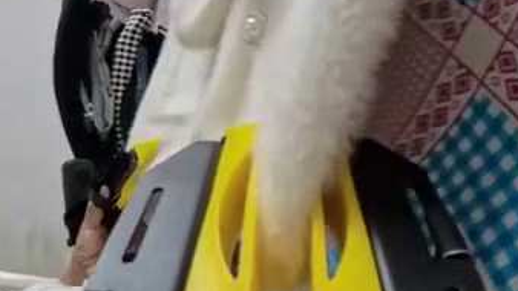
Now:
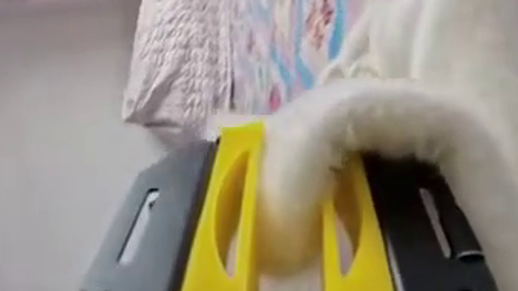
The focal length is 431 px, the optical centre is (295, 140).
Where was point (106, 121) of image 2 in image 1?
out of view
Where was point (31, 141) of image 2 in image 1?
out of view
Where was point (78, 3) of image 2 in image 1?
out of view
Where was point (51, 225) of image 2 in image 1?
out of view
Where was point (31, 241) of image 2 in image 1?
out of view
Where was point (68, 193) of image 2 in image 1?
out of view
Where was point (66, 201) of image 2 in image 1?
out of view
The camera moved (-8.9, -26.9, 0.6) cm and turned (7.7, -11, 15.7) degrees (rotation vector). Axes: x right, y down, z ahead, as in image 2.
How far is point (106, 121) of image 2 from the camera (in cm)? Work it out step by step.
Match in image 1: out of view, so can't triangulate
Estimated depth ~ 239.4 cm
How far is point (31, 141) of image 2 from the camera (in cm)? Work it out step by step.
Match in image 1: out of view, so can't triangulate
Estimated depth ~ 228.8 cm
